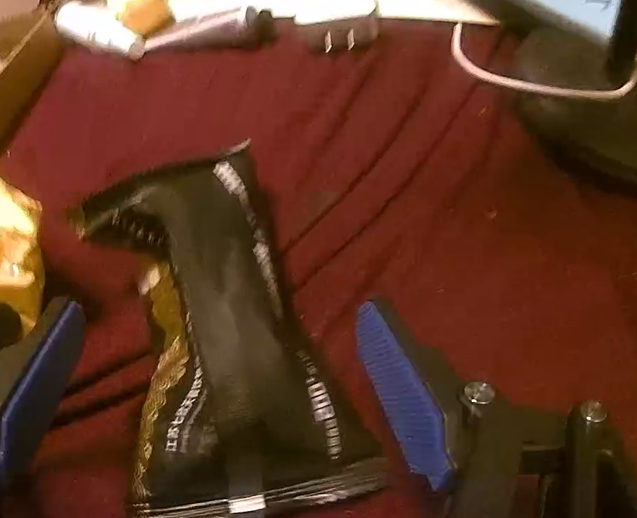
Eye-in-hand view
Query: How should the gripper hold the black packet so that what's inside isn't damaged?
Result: Gently, around its middle.
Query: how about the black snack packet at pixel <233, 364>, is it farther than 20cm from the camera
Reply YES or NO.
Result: NO
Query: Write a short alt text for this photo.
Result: A gripper with blue pads reaches toward an item lying on dark red fabric.
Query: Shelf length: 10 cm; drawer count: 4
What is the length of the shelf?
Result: The shelf is 10 cm long.
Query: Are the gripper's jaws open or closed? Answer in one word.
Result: Open
